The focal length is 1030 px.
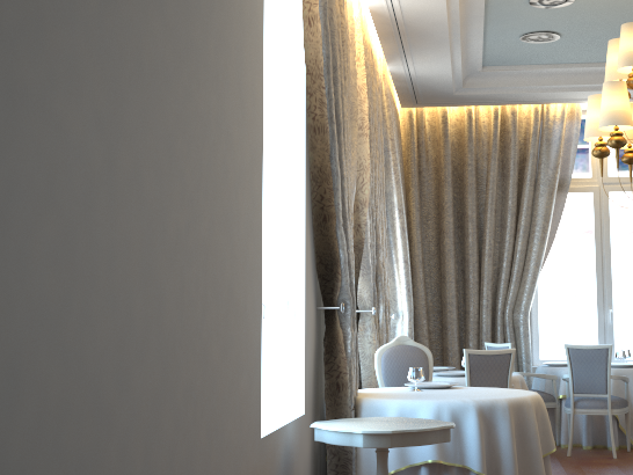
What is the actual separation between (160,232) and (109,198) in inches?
20.1

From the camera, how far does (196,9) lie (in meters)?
4.06

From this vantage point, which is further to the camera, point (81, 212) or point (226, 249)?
point (226, 249)

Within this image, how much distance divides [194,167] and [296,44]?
296 centimetres

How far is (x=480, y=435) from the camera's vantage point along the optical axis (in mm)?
6694

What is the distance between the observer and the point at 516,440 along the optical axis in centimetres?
690

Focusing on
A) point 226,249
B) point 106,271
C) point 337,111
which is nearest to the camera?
point 106,271

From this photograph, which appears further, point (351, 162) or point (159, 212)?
point (351, 162)

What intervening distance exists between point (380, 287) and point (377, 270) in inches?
6.5

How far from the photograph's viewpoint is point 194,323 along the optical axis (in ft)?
13.1

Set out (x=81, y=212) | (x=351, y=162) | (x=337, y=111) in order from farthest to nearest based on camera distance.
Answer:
(x=351, y=162) > (x=337, y=111) > (x=81, y=212)

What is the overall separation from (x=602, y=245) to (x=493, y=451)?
6.82 metres

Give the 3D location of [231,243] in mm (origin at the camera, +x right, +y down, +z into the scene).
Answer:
(-379, 27, 4617)

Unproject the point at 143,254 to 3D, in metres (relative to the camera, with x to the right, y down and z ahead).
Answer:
(-0.56, 0.05, 3.38)

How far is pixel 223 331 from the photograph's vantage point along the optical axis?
175 inches

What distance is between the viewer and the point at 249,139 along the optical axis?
16.5 feet

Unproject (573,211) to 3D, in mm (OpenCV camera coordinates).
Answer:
(4893, -495, 19402)

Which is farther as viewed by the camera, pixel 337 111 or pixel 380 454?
pixel 337 111

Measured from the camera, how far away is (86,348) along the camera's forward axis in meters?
2.89

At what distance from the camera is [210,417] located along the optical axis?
13.9ft

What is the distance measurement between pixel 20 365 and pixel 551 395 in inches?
368

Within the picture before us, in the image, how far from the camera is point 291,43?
6.78 meters

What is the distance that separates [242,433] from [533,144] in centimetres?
879
